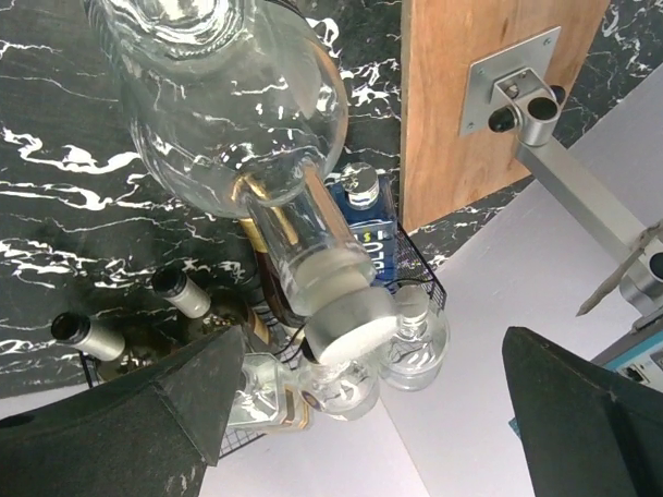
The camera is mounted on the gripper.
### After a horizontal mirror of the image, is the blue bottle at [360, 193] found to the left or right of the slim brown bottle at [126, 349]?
Left.

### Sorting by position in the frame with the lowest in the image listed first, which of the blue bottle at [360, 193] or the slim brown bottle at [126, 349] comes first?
The slim brown bottle.

